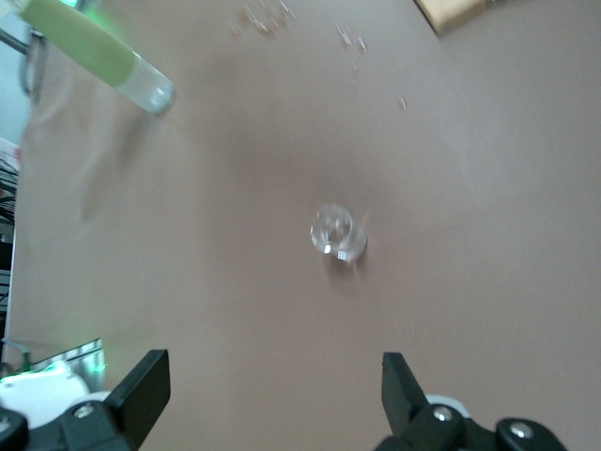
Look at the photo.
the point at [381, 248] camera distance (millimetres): 417
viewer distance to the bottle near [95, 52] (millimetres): 540
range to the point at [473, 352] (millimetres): 348
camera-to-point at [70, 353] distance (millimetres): 603
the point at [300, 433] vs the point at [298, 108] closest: point at [300, 433]
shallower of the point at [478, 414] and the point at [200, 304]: point at [478, 414]
